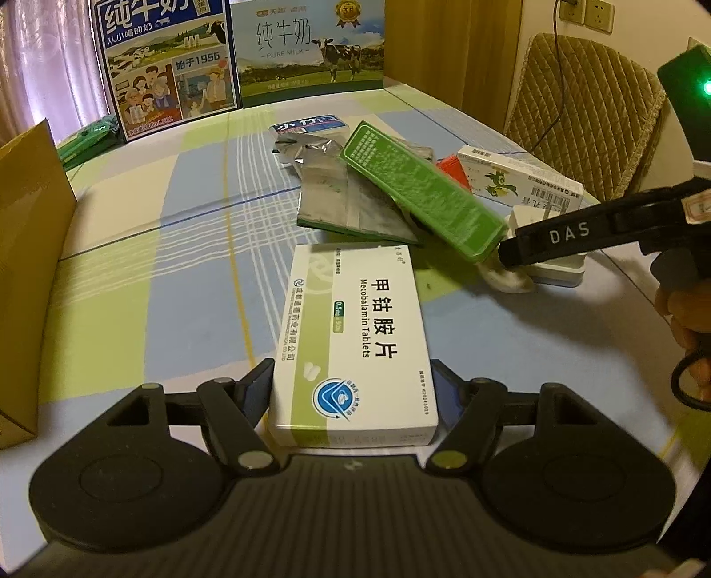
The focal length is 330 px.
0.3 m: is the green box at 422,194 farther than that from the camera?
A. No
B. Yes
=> A
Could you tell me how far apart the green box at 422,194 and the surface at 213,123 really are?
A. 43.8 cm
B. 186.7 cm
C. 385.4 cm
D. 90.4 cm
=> A
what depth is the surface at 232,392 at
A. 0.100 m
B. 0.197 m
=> A
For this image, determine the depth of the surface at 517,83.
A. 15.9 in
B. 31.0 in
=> B
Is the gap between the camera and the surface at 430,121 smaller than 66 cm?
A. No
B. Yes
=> B
